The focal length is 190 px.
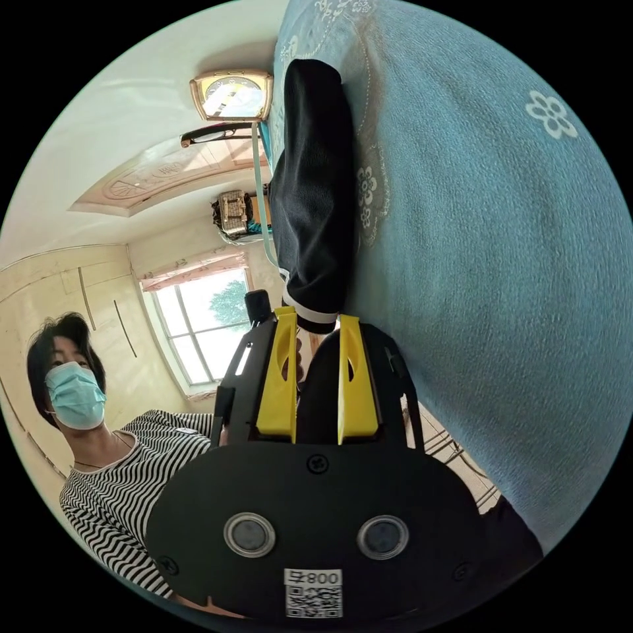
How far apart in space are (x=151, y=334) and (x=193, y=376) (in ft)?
4.758

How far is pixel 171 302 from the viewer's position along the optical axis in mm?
3110

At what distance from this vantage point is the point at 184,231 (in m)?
2.496

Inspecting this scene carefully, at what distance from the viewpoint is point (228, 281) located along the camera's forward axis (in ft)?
10.444

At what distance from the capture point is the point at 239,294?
10.985 feet

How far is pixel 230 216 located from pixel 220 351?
2912mm

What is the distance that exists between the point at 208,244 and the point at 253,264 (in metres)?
0.876

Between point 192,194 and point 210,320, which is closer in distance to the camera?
point 192,194

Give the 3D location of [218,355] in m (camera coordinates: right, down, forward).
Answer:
(-2.202, 0.792, 3.806)

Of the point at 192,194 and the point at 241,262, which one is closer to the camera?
the point at 192,194

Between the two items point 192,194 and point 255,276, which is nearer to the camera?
point 192,194

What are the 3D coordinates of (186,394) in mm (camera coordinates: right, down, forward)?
(-3077, 1760, 3576)

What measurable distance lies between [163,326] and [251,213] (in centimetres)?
309.7

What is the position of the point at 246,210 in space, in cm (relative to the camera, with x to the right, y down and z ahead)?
(-89.1, -141.4, 204.9)

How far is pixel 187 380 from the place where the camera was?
12.352ft

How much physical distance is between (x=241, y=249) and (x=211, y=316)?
1534mm

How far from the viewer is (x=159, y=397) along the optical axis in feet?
9.167

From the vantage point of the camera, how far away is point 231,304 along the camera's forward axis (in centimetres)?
340.7

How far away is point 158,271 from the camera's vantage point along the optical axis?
2.584 meters

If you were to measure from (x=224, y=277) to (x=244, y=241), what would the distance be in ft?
3.515

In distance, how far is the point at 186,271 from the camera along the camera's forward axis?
2779mm
